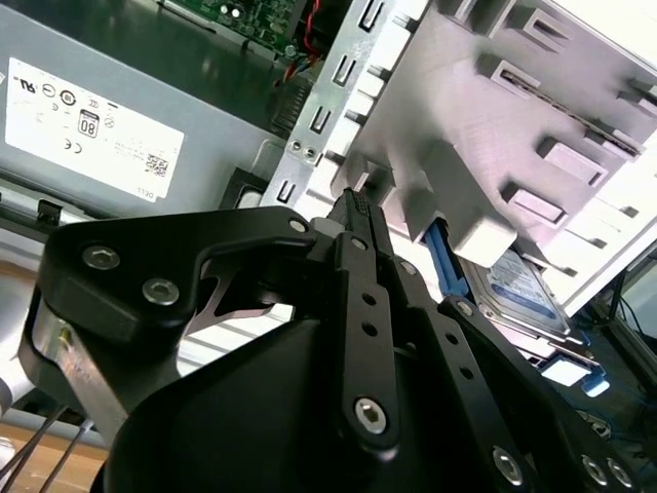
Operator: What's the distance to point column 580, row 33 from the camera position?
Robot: Roughly 29.3 centimeters from the viewpoint.
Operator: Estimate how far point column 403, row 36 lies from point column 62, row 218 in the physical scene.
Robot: Somewhere around 25.9 centimeters.
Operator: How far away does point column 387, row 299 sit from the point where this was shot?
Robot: 10.1 centimeters or so.
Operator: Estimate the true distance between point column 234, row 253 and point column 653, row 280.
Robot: About 155.5 centimeters, straight-line.
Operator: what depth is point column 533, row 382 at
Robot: It's about 9.9 centimeters away.
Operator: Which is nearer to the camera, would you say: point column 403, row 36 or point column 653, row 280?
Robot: Pretty sure it's point column 403, row 36.
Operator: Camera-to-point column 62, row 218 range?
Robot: I'd estimate 20.5 centimeters.
